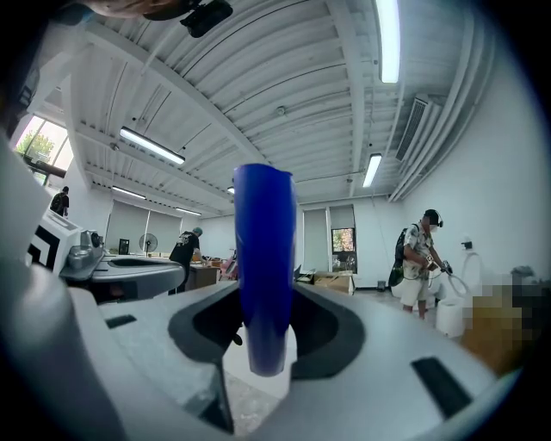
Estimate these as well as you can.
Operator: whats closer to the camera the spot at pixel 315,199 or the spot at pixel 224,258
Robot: spot at pixel 315,199
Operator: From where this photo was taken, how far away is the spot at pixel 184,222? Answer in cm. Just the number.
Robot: 544
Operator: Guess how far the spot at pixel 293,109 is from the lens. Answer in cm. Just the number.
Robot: 134
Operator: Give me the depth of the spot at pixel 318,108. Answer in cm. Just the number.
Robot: 129
